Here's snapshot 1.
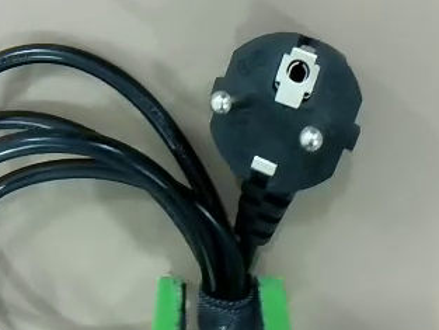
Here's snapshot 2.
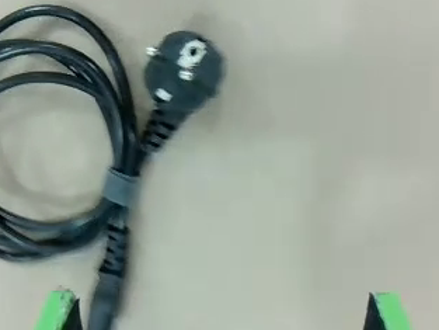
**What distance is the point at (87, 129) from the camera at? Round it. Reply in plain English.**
Along the camera's viewing axis, the point at (87, 129) is 26 centimetres out.

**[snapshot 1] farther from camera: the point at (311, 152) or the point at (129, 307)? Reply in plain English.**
Checking the point at (311, 152) against the point at (129, 307), the farther from the camera turns out to be the point at (129, 307).

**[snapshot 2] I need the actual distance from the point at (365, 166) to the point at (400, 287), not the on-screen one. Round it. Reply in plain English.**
The segment joining the point at (365, 166) and the point at (400, 287) has a length of 7 centimetres.

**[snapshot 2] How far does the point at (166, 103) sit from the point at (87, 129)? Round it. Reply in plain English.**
The distance from the point at (87, 129) to the point at (166, 103) is 6 centimetres.

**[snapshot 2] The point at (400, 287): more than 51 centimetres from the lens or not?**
nope

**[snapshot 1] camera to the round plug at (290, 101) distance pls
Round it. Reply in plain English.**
The round plug at (290, 101) is at a depth of 11 centimetres.

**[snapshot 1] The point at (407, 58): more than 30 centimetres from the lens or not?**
nope

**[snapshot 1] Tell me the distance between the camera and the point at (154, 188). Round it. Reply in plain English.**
The point at (154, 188) appears at a camera distance of 14 centimetres.

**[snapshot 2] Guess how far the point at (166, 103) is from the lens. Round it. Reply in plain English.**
Relative to the camera, the point at (166, 103) sits at a depth of 23 centimetres.

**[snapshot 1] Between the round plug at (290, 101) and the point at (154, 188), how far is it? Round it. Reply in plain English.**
As the crow flies, the point at (154, 188) to the round plug at (290, 101) is 5 centimetres.

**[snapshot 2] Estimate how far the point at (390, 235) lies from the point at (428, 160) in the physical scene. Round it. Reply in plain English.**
Measured point to point, the point at (428, 160) and the point at (390, 235) are 4 centimetres apart.

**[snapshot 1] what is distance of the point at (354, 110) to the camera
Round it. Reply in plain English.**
Measured from the camera, the point at (354, 110) is 11 centimetres away.

